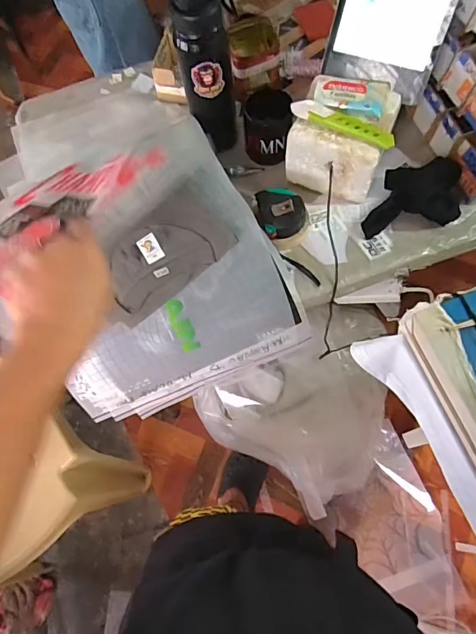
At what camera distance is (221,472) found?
1.279 m

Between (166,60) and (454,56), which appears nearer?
(454,56)

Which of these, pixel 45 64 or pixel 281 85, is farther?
pixel 45 64

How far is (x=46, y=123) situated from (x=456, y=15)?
28.51 inches

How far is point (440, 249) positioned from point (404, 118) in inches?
9.95

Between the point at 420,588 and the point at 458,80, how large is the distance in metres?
1.176

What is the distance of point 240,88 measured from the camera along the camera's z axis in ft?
2.672

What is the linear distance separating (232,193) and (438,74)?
0.375 m

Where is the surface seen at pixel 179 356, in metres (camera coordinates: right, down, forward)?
(-0.088, 0.060, 0.663)

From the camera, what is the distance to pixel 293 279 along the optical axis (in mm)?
684

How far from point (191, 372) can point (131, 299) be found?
0.181 meters

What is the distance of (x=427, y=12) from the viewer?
0.621m

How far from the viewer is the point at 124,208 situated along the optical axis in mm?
441

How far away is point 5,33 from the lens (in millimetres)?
1996

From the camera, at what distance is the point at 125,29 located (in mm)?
1139

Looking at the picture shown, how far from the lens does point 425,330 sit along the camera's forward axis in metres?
0.458

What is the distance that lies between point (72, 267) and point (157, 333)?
0.879 ft

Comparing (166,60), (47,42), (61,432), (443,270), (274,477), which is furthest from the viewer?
(47,42)

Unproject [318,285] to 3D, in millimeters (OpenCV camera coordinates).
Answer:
(126, -49, 680)

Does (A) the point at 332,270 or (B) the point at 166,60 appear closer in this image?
(A) the point at 332,270

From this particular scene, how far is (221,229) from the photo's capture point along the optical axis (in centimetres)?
59.8

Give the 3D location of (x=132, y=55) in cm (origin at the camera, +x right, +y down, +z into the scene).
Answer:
(-28.8, -71.8, 119.6)

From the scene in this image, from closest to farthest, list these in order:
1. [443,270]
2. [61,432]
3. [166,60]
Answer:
1. [166,60]
2. [61,432]
3. [443,270]
